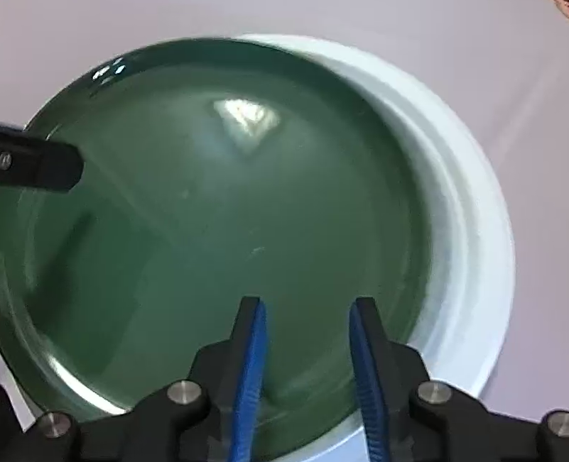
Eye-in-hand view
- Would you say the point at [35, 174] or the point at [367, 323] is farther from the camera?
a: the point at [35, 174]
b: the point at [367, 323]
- a: the point at [35, 174]
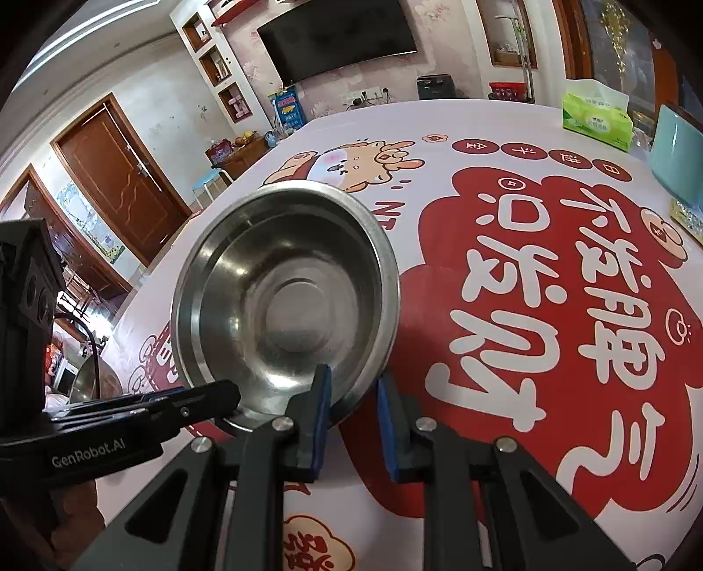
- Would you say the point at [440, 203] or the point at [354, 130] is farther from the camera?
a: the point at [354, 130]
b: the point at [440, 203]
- a: the point at [354, 130]
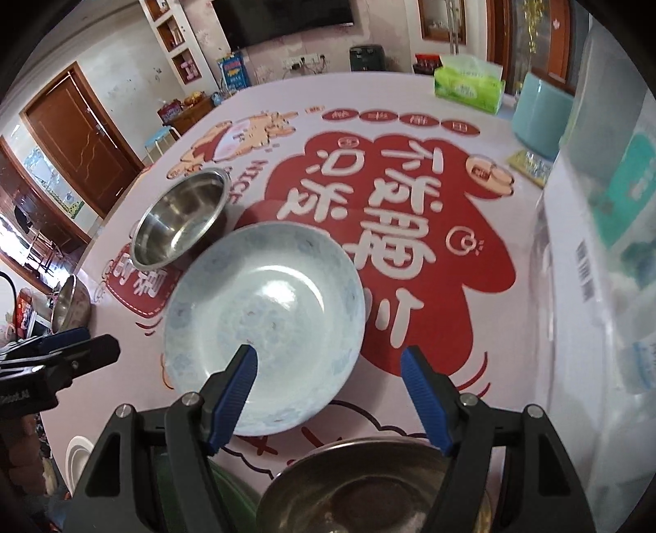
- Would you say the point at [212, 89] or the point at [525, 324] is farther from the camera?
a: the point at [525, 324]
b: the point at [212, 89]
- b: the point at [212, 89]
